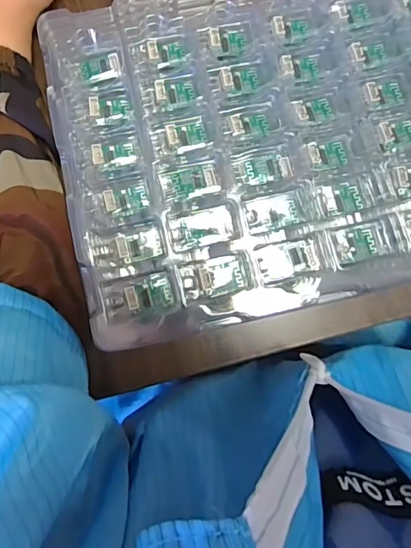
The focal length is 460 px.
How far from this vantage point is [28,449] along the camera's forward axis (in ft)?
0.656

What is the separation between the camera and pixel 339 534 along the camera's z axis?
21.6 centimetres

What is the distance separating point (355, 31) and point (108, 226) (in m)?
0.209

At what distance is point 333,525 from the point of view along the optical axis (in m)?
0.219

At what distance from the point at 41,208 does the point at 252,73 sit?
163 millimetres

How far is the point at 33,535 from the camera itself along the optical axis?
18.4cm

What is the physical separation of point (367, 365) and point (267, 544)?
5.53 inches

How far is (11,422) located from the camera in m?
0.203

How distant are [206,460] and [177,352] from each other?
0.305 feet

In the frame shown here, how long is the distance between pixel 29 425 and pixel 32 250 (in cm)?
10.8

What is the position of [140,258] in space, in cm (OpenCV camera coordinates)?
(-4.0, -1.2, 28.3)

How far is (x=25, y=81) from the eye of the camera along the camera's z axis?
0.265 m

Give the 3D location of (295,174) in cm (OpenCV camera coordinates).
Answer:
(5.6, -6.4, 28.7)

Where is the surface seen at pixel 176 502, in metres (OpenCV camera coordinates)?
(-0.013, 0.090, 0.218)

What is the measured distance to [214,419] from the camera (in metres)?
0.270

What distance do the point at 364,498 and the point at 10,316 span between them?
18.3 cm

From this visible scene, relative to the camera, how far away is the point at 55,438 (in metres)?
0.210

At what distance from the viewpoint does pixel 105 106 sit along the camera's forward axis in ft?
0.921
